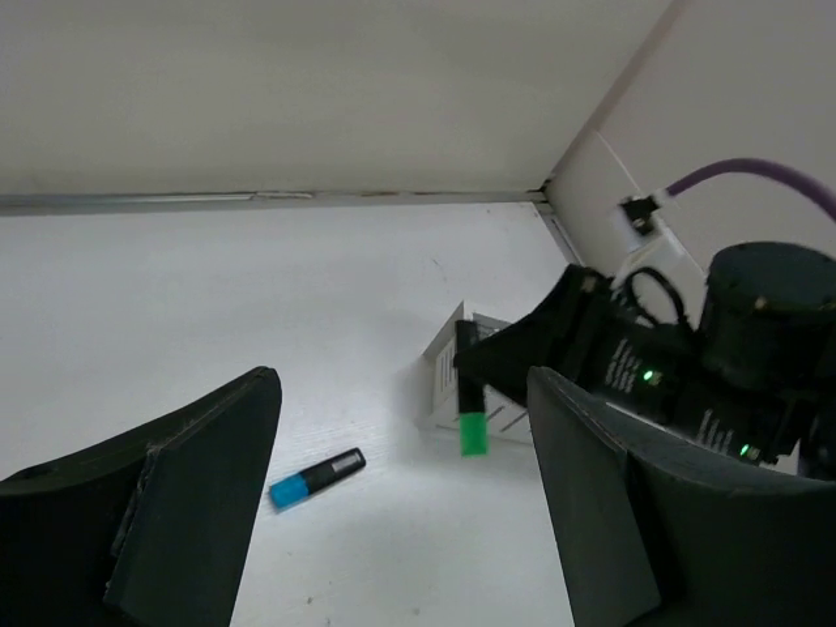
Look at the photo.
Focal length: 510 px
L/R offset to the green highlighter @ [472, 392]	Right 4.5 centimetres.
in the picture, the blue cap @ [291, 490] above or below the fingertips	Below.
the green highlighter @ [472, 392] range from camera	39.3 centimetres.
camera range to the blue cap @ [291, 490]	51.4 centimetres.
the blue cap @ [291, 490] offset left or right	Left 12.5 centimetres.
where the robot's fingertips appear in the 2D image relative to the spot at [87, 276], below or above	Below.
